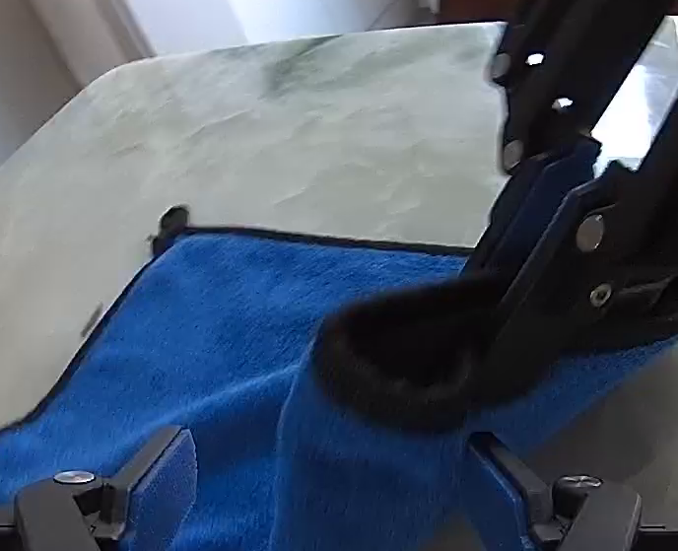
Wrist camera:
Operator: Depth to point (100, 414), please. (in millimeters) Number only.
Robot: 305
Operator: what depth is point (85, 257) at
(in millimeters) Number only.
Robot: 447
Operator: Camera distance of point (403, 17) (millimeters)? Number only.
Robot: 2415
